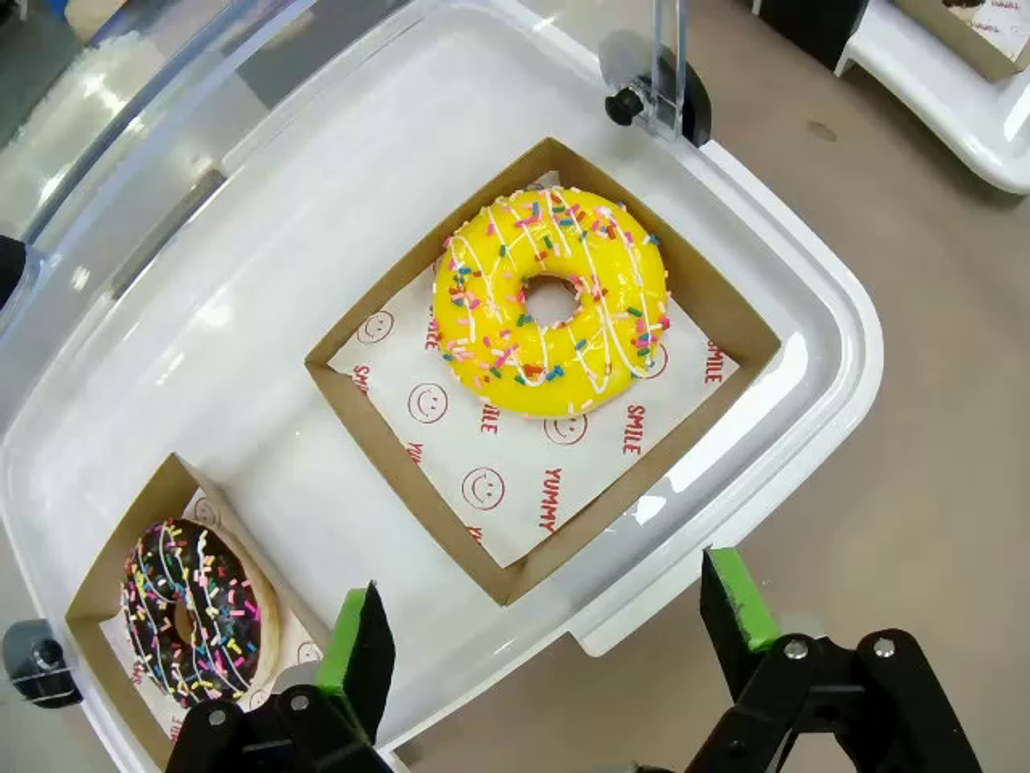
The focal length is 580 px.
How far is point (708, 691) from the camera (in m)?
0.220
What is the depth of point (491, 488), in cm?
24.3
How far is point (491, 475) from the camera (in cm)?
24.3
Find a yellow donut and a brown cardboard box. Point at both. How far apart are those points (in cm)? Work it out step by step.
Yellow donut: pixel (523, 366), depth ≈ 21.4 cm
Brown cardboard box: pixel (705, 297), depth ≈ 22.4 cm
Difference in the image plane ≈ 7.9 cm
Depth difference = 22.4 − 21.4 = 1.0 cm
Straight-line distance = √(difference in the image plane² + depth difference²) = √(7.9² + 1.0²) = 8.0 cm
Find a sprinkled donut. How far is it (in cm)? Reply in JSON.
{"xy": [187, 570], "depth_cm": 22.3}
